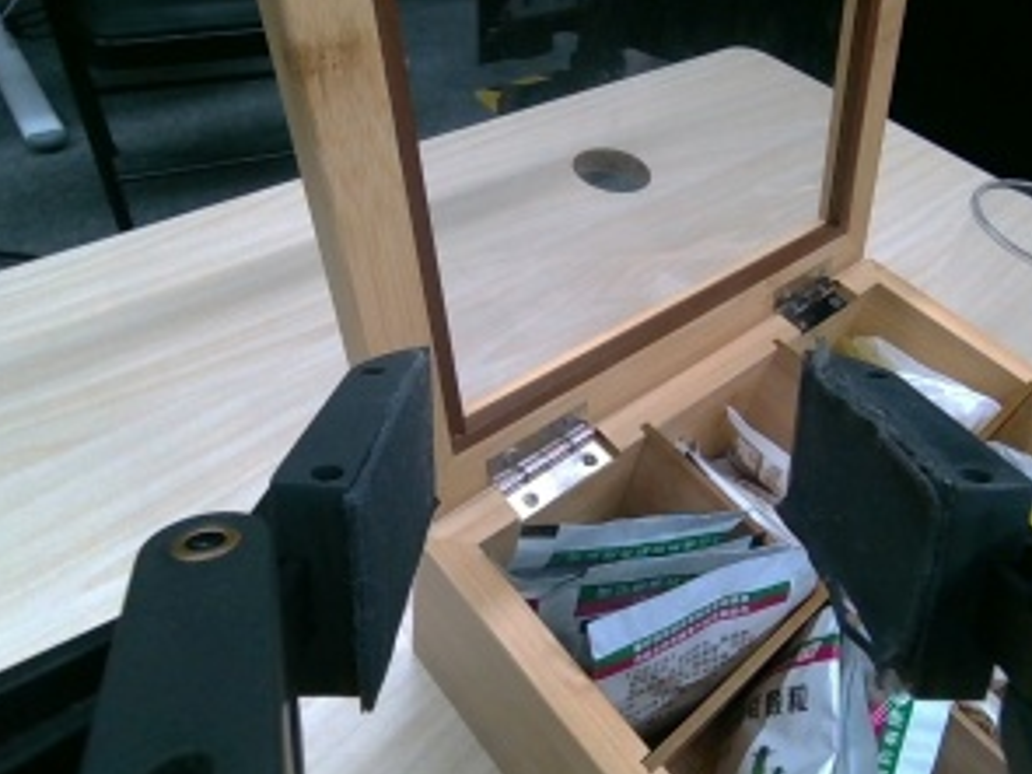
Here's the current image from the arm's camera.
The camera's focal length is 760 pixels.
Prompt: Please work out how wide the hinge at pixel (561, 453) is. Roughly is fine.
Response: 17 millimeters

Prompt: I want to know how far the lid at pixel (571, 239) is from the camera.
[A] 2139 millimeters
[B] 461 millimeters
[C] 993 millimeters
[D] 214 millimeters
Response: D

